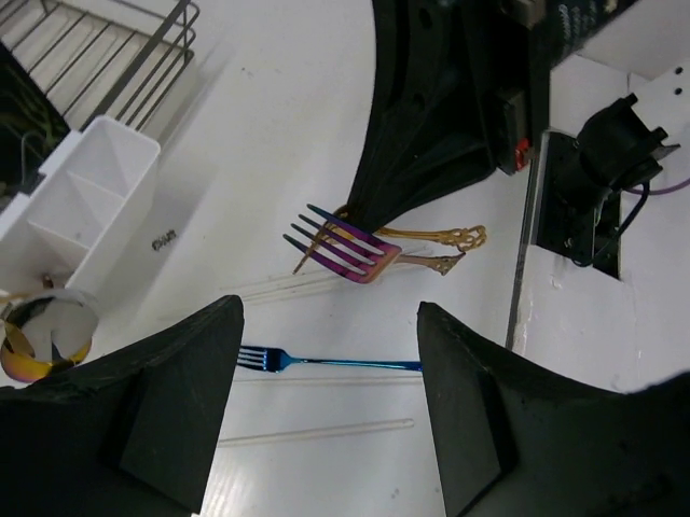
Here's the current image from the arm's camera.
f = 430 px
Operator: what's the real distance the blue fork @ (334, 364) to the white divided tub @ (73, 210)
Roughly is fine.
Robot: 10 in
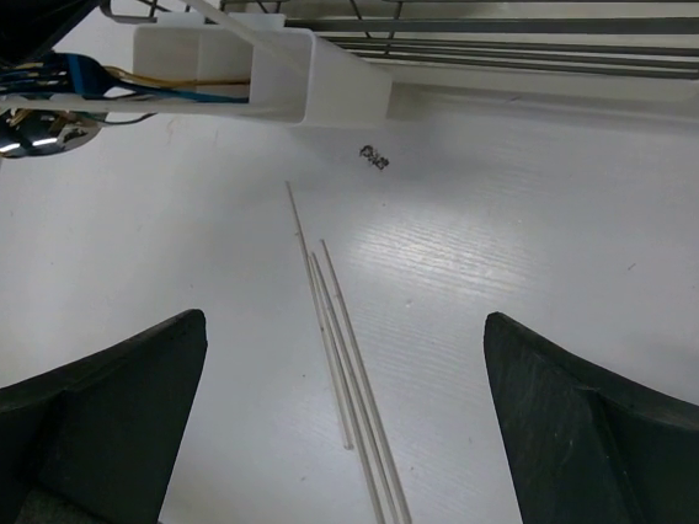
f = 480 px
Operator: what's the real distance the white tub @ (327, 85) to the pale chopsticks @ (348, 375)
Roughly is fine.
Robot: 9 in
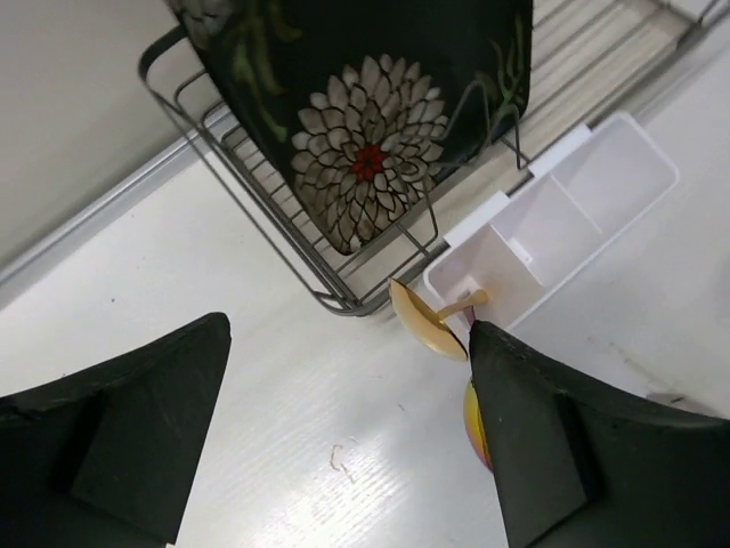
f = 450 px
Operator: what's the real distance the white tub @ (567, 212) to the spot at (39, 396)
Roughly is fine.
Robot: 10 in
